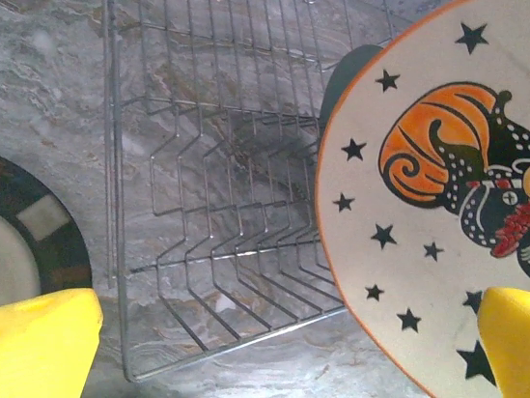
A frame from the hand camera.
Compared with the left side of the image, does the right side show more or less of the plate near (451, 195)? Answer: more
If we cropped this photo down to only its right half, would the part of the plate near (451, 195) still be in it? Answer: yes
